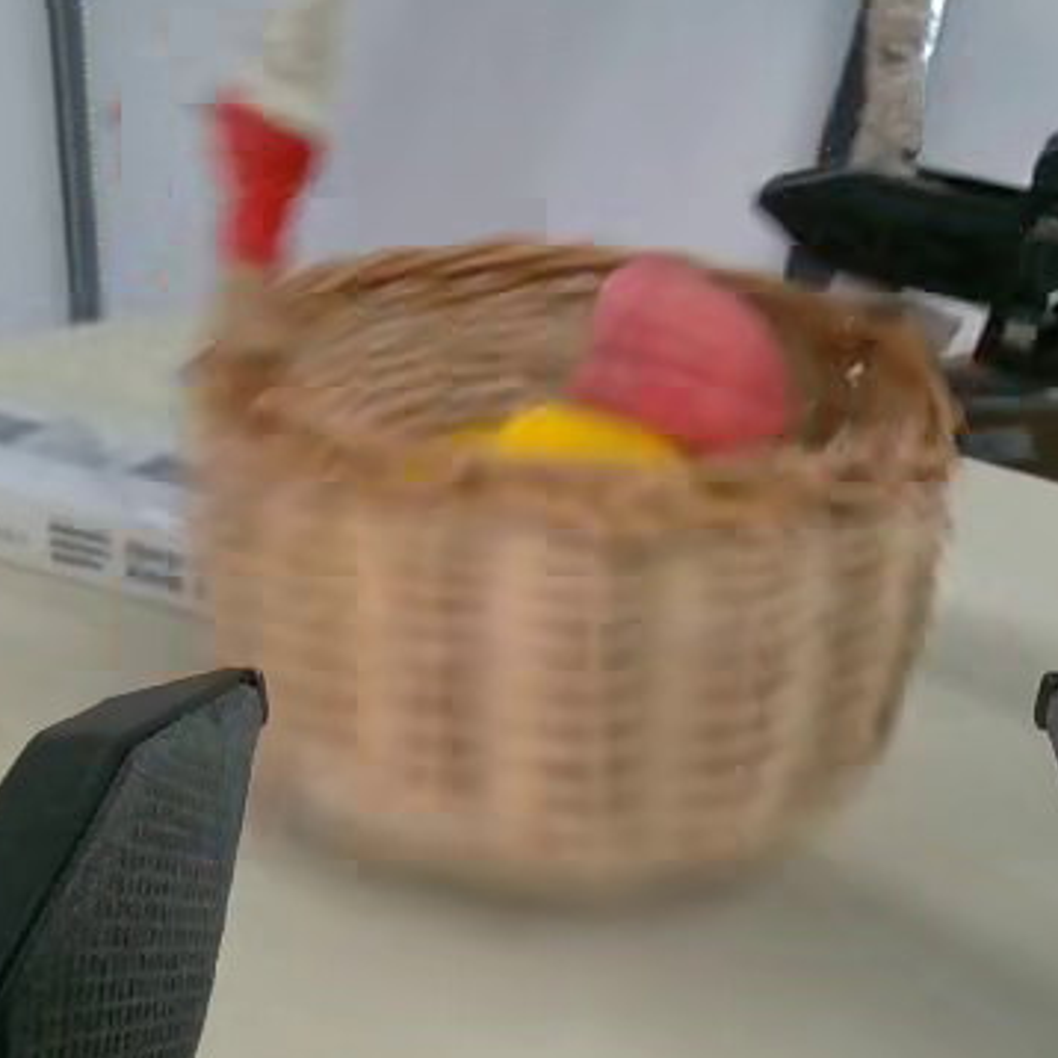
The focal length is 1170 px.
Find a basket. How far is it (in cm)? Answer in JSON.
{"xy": [577, 622], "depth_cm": 24.2}
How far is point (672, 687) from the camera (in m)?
0.251
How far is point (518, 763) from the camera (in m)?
0.261
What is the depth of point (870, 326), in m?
0.300
